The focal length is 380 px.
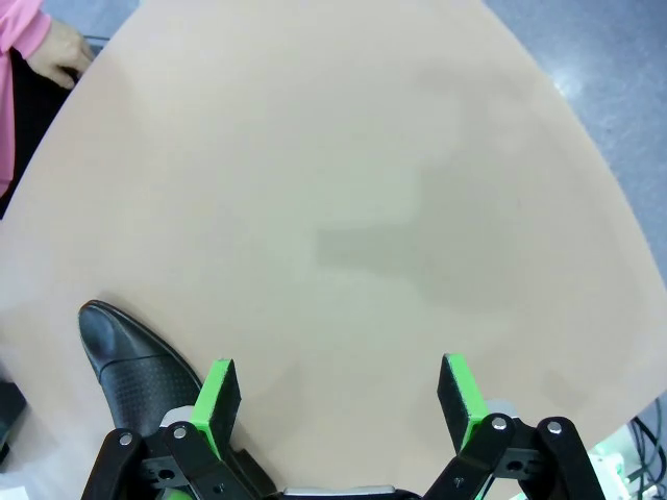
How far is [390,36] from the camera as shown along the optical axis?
24.0 cm

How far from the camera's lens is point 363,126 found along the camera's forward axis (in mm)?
257

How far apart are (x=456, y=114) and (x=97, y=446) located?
0.541m

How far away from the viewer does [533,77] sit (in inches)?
8.93

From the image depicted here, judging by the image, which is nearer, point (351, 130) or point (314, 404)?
point (351, 130)

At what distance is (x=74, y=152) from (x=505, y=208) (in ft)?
1.277

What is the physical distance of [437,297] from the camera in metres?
0.270

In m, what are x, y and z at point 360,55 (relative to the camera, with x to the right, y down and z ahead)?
(0.019, -0.145, 0.247)

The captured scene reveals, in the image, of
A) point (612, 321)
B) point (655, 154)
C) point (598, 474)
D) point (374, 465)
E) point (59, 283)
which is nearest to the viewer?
point (612, 321)

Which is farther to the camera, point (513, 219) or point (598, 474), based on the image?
point (598, 474)

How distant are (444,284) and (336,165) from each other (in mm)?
116

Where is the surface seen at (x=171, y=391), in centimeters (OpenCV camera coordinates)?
(-13.9, 11.5, 29.1)

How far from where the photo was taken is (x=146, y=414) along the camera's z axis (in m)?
0.274

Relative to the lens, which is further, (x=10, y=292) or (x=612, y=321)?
(x=10, y=292)

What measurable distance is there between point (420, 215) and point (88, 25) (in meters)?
1.675

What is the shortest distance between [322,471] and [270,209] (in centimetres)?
24.4

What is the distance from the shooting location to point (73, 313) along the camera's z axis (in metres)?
0.341

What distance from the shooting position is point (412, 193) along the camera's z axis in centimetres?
26.0

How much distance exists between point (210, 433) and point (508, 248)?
0.762 feet

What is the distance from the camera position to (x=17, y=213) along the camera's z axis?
335 millimetres

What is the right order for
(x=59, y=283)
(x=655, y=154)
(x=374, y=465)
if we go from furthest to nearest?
1. (x=655, y=154)
2. (x=59, y=283)
3. (x=374, y=465)

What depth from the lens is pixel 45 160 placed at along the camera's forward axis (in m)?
0.314

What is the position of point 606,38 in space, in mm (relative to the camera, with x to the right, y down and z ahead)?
(860, -692, 824)
